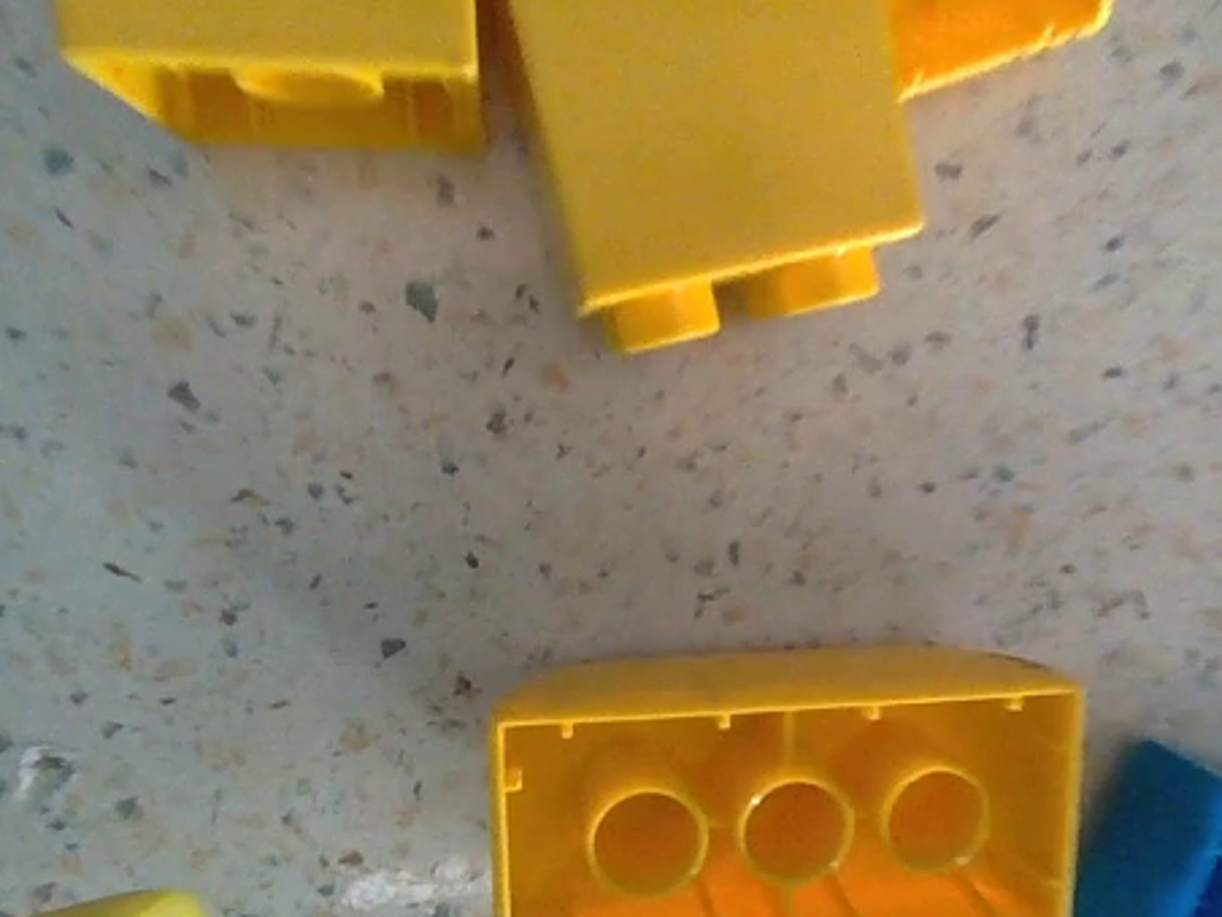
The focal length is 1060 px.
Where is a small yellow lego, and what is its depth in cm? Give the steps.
Location: (277, 31)
Edge pixels: (60, 33), (474, 33)
Size in pixels = 474 - 60 = 414 px
True size ≈ 3.1 cm
Depth = focal length * true size / size in pixels = 1060 * 3.1 / 414 = 7.9 cm
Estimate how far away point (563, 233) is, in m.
0.092
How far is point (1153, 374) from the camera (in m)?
0.135
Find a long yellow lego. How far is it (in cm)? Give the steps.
Location: (704, 52)
Edge pixels: (539, 139), (890, 61)
Size in pixels = sqrt((890 - 539)^2 + (139 - 61)^2) = 360 px
True size ≈ 3.1 cm
Depth = focal length * true size / size in pixels = 1060 * 3.1 / 360 = 9.1 cm
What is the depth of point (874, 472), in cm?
13.0
